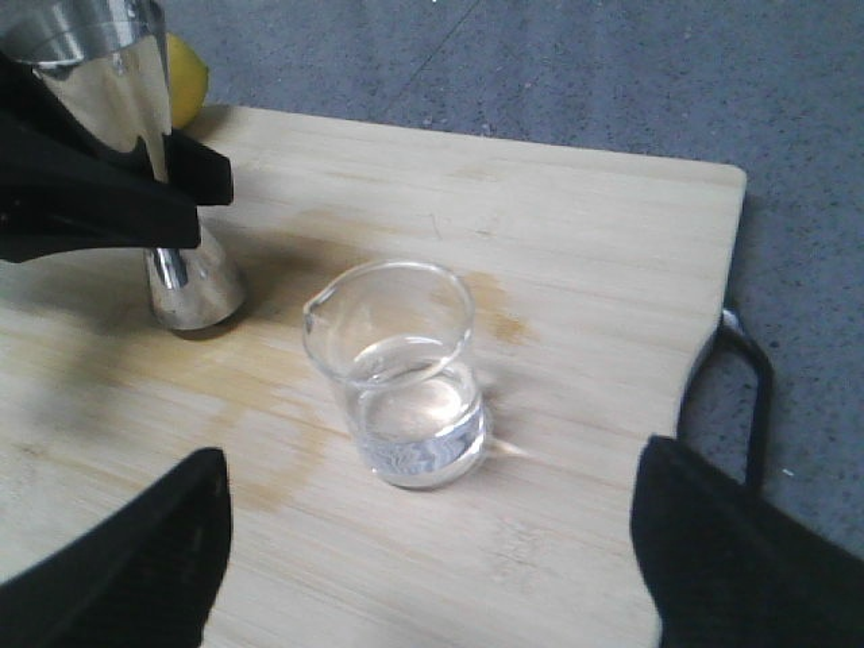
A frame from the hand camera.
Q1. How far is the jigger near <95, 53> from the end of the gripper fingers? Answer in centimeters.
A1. 17.3

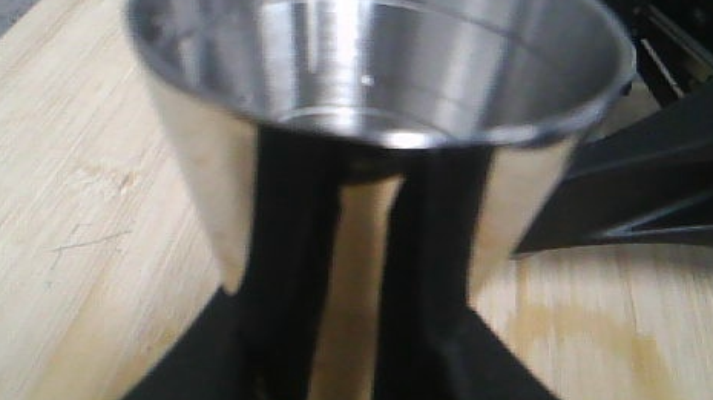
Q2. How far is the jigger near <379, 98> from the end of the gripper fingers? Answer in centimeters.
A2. 3.9

